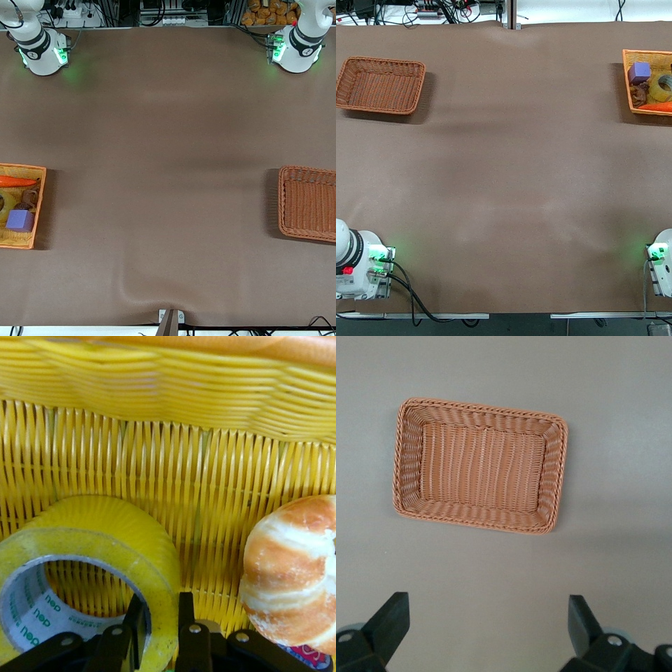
how far apart the tape @ (72, 576) and the croissant @ (309, 576)
Report lengths in cm. Just the number. 14.7
When you look at this photo, can you tell me which of the two, pixel (81, 580) or the croissant @ (309, 576), is positioned farther away from the camera that took it? pixel (81, 580)
Let me check the distance from pixel (204, 427) to pixel (148, 406). Report lengths in cm. Just the number. 3.4
Estimate the camera's range to the tape @ (72, 576). Report lengths in cm. Just the number. 19.1
Tell me if pixel (89, 468) is farther away than pixel (155, 656). Return a boolean. true
